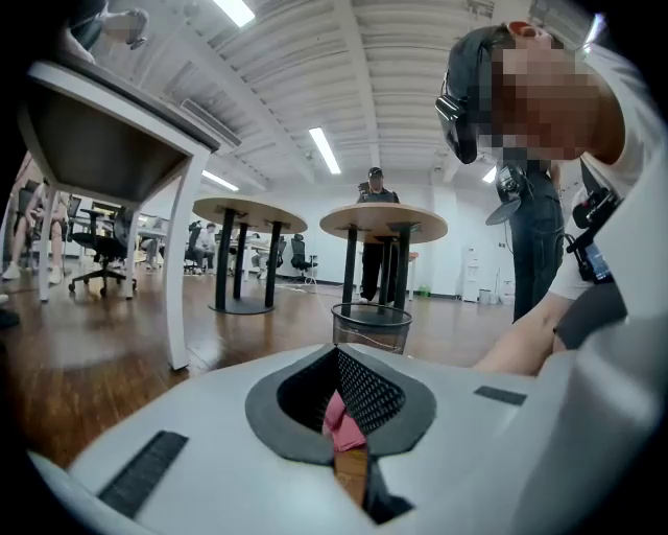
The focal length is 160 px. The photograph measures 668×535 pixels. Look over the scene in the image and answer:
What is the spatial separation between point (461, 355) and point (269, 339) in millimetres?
993

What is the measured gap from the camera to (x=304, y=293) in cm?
227.4

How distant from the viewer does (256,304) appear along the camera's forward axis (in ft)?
4.159

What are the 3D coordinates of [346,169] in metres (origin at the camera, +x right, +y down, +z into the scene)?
(0.301, -2.555, 3.778)

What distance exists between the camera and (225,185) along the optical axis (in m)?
3.569

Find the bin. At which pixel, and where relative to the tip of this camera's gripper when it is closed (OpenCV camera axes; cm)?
(371, 325), offset (7.2, 7.6, 21.7)

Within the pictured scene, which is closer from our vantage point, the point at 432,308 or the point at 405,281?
the point at 405,281

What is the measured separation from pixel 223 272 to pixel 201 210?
505mm

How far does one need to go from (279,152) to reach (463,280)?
16.872ft

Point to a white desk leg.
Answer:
(179, 273)

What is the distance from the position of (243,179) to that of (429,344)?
5363mm

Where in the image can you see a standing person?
(373,187)

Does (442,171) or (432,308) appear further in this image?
(442,171)

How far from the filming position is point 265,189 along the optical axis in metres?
4.455

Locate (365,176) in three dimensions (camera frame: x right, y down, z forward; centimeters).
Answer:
(79.6, -230.5, 365.7)

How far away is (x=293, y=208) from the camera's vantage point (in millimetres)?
4214

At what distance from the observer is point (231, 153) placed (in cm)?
303.5

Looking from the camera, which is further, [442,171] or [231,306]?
[442,171]

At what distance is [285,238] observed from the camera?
166.40 inches

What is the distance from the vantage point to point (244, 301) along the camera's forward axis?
130.3 centimetres
